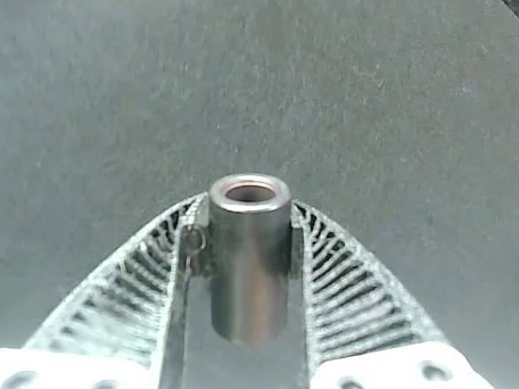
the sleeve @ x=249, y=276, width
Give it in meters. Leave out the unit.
0.021
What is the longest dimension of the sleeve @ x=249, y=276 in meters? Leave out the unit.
0.041
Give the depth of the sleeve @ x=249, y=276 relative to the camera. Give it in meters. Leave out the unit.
0.119
